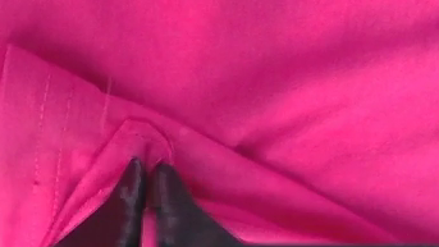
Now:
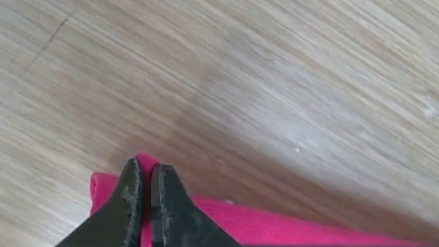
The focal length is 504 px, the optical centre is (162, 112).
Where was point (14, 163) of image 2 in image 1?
out of view
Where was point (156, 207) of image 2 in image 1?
on the gripper
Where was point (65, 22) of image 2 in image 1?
out of view
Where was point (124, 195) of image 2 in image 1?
on the gripper
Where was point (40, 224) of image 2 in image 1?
out of view
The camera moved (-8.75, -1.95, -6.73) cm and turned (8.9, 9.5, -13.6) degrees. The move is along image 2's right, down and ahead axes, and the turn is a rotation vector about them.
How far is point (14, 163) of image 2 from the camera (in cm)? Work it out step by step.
In image 1: out of view, so can't triangulate
Depth ≈ 21.2 cm
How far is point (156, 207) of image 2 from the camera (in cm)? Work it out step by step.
In image 1: it moves with the camera, so can't triangulate
Depth ≈ 11.0 cm
